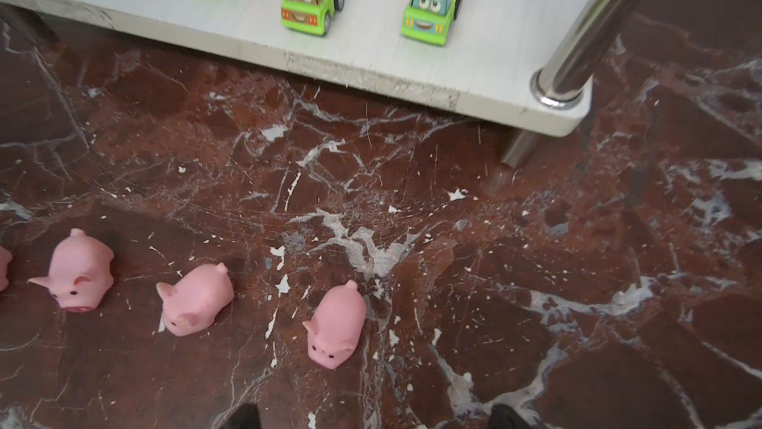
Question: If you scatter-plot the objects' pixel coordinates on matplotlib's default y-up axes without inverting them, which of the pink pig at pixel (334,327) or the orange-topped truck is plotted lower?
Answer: the orange-topped truck

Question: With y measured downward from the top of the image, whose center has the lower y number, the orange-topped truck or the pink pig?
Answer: the orange-topped truck

